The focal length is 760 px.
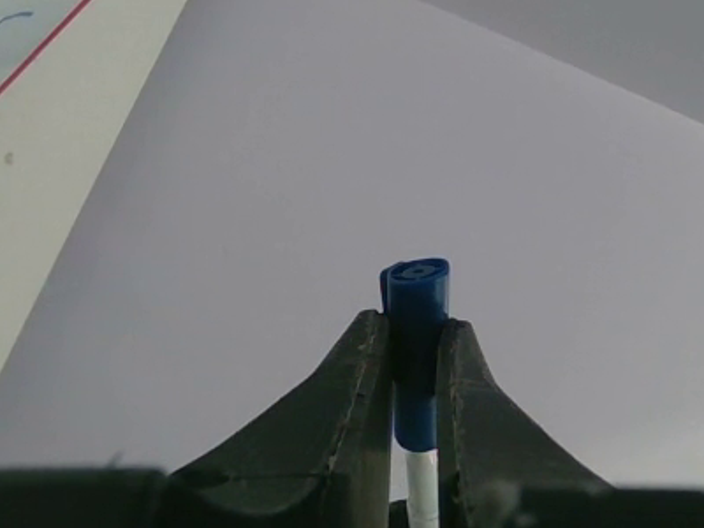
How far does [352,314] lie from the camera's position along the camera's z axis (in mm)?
829

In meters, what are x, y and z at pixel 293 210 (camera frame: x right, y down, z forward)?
(-0.062, -0.059, 0.843)

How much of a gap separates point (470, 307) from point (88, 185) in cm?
41.3

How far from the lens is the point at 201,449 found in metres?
0.793

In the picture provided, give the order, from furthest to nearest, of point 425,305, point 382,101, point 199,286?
point 382,101 → point 199,286 → point 425,305

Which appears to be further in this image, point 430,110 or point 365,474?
point 430,110

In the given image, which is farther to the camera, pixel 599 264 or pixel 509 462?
pixel 599 264

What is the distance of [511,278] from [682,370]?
0.231 meters

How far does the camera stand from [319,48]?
88.0 centimetres

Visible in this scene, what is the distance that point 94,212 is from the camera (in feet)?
2.707

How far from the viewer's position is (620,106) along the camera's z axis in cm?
89.4

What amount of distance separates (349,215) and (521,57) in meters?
0.289

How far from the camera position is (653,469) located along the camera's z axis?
834 mm

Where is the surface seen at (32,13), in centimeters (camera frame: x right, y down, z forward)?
(-14.5, -11.5, 36.4)

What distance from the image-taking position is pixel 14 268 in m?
0.692

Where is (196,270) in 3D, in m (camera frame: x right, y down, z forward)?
(-0.160, 0.006, 0.823)

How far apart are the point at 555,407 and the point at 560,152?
0.298 metres

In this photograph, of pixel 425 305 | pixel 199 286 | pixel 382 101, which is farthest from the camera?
pixel 382 101

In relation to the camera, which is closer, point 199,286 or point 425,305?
point 425,305

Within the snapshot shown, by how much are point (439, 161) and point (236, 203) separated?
231mm

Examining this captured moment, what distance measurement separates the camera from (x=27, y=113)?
1.984ft

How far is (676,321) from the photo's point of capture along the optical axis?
2.826ft

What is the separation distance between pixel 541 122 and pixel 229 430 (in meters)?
0.493
